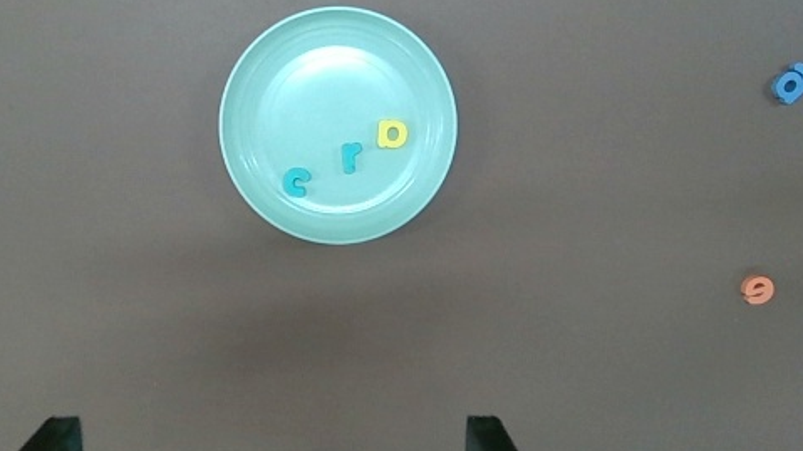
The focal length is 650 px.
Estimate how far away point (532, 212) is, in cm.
57.4
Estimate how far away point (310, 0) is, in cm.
54.9
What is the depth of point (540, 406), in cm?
59.8
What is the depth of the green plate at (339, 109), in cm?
54.0
